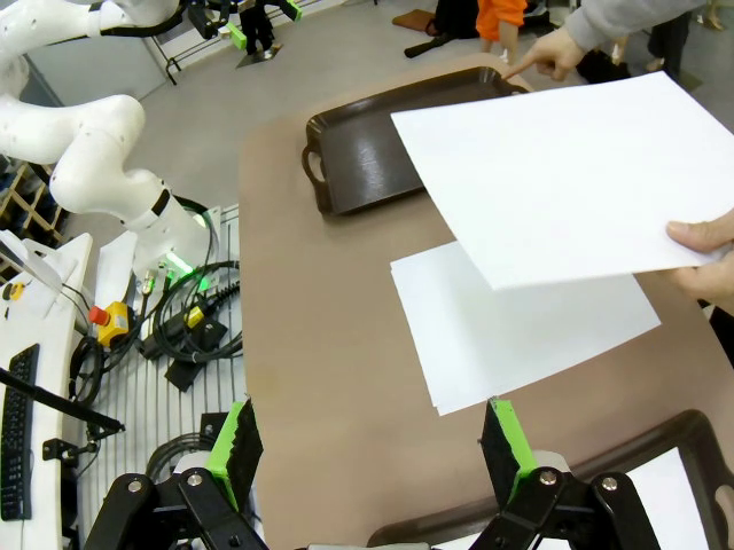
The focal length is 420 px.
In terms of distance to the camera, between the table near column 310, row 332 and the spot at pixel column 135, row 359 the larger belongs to the spot at pixel column 135, row 359.
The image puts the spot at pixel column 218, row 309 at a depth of 784 millimeters.
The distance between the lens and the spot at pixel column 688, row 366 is 378 millimeters.
